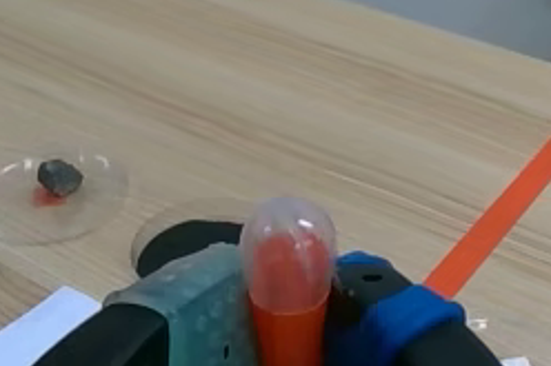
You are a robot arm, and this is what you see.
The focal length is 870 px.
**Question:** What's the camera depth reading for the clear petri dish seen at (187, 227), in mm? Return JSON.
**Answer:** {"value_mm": 510}

